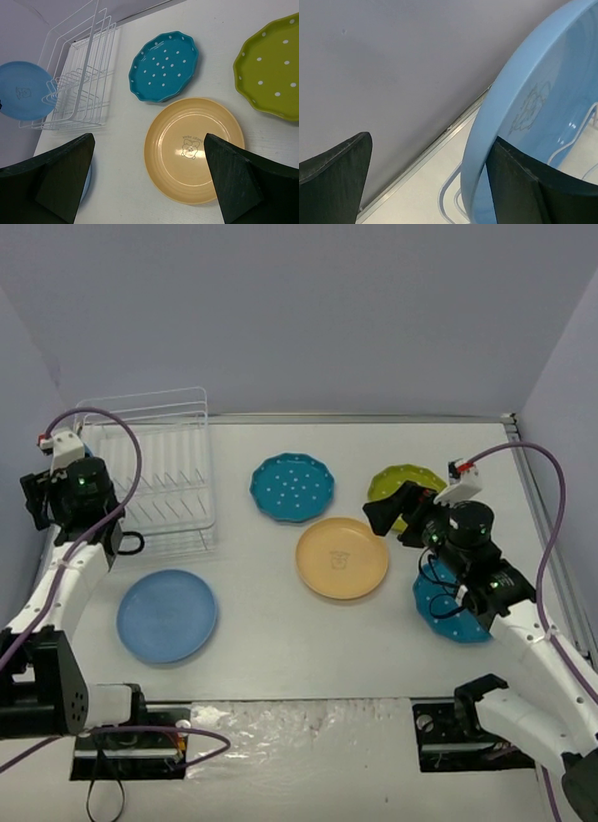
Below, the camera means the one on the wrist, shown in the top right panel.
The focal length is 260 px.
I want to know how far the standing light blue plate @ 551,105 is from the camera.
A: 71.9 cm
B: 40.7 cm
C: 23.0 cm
C
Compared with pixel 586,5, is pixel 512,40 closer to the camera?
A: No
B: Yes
A
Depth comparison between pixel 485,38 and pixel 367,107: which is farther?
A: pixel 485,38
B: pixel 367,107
A
